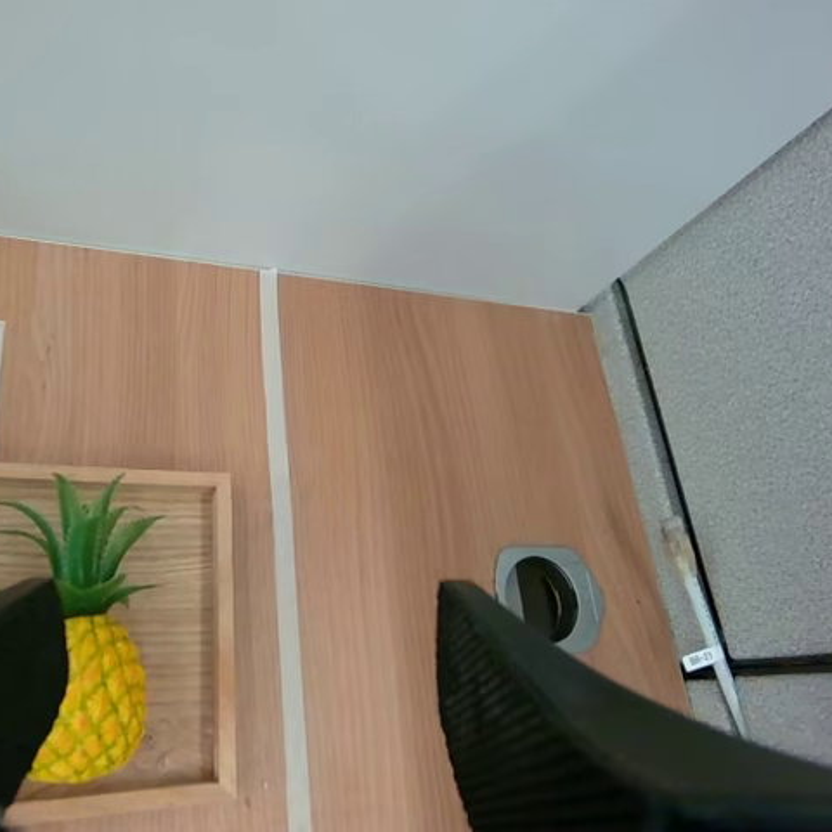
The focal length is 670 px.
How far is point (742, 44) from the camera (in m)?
0.322
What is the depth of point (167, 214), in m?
0.399
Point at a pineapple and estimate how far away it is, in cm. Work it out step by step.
Pixel: (92, 741)
Endpoints: (78, 494), (78, 782)
Span in the image = 782 - 494 = 288 px
Actual span ~ 11.8 cm
Depth = focal length * actual span / span in the image = 670 * 11.8 / 288 = 27.5 cm
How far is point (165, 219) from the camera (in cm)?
40.4
